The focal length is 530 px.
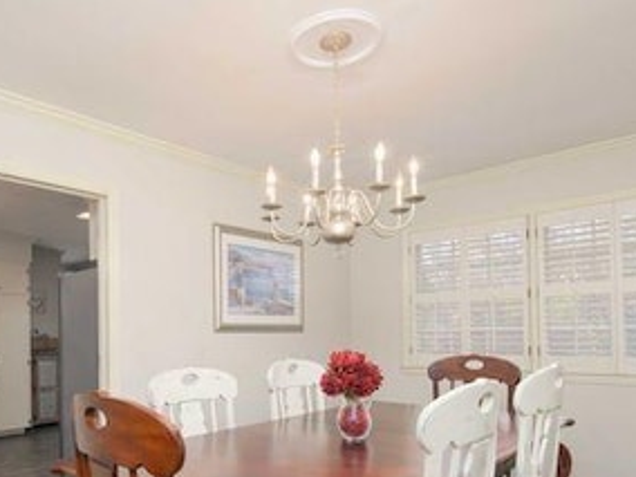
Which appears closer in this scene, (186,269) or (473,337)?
(186,269)

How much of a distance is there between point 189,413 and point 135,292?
1052 millimetres

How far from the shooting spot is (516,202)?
4.19 m

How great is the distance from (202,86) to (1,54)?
900 mm

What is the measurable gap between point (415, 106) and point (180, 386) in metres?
1.92

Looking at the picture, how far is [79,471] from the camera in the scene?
119cm

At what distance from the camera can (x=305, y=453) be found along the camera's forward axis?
183 cm

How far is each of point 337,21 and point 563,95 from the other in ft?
4.93

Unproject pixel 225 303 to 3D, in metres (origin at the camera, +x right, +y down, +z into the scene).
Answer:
(-0.68, 0.47, 3.58)

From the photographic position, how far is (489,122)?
134 inches

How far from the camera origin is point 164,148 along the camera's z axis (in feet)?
10.9

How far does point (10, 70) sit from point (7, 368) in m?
4.21

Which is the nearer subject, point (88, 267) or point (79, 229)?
point (88, 267)

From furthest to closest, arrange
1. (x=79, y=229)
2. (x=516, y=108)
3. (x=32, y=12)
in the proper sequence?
(x=79, y=229) → (x=516, y=108) → (x=32, y=12)

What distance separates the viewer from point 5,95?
8.16 ft

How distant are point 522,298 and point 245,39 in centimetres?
278

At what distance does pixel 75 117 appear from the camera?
2.79 m

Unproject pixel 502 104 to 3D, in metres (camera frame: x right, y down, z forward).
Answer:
(0.91, -0.66, 3.17)

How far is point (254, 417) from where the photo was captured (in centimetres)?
366

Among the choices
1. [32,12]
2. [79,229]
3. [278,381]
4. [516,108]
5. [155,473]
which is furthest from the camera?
[79,229]

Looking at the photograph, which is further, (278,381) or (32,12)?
(278,381)

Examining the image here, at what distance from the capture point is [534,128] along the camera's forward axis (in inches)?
141

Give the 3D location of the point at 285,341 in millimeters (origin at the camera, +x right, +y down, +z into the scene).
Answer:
(-290, 834, 4080)
